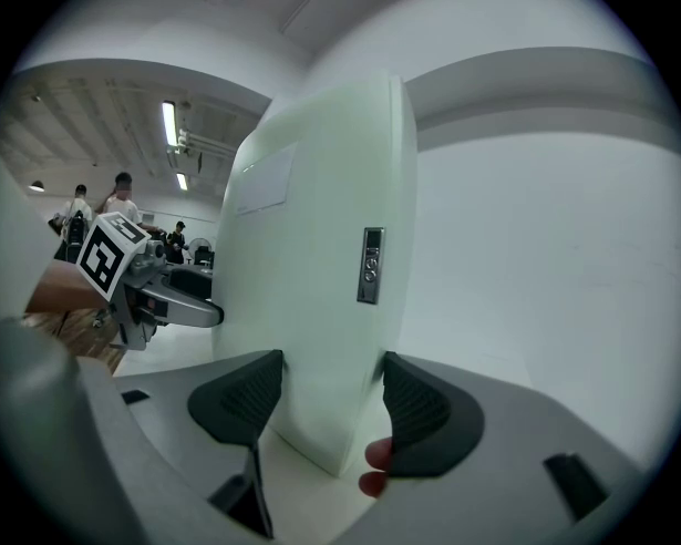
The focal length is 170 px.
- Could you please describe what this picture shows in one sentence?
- A wide-angle view from a gripper shows its two dark-tipped jaws in front of a pale panel with a small metal fitting, with another gripper and a few people to the left in a white room.
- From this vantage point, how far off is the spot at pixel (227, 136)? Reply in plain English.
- Approximately 236.1 cm.
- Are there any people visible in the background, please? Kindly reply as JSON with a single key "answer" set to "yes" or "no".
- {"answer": "yes"}
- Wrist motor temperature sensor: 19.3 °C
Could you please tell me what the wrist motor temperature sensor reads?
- The wrist motor temperature sensor reads 19.3 °C.
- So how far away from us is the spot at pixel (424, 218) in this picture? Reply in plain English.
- It's about 44.7 cm away.
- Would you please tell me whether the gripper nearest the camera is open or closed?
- The gripper is open, with a gap between its jaws.
